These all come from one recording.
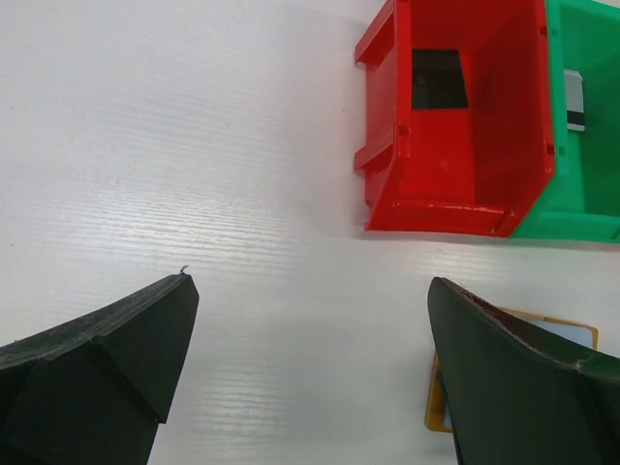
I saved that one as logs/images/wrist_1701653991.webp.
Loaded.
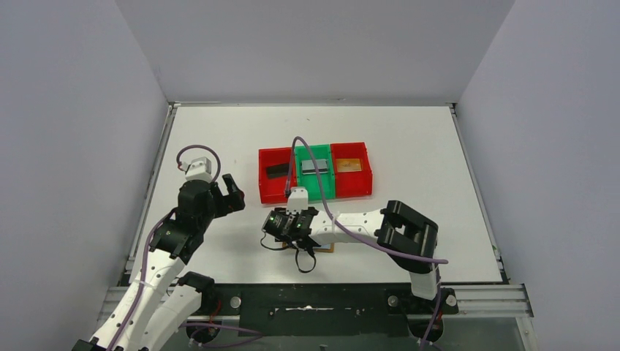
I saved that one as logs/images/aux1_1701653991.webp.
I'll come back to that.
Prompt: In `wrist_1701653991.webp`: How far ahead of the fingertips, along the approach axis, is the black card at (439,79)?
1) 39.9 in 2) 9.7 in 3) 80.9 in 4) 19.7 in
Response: 2) 9.7 in

